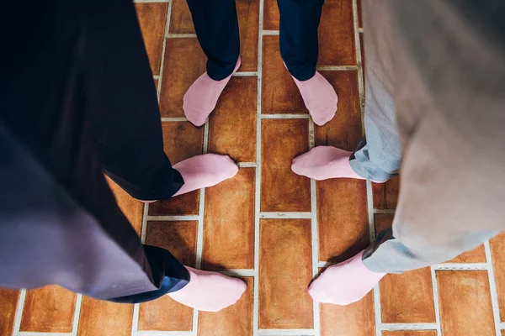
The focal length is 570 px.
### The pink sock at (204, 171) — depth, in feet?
4.6 ft.

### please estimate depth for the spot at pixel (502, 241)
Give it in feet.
4.6 ft.

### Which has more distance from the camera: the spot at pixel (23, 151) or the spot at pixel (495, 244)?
The spot at pixel (495, 244).

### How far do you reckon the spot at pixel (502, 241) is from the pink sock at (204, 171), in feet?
2.5 ft.

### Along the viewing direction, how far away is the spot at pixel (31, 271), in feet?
2.7 ft.

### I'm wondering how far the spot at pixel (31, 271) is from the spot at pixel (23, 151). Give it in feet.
0.6 ft.

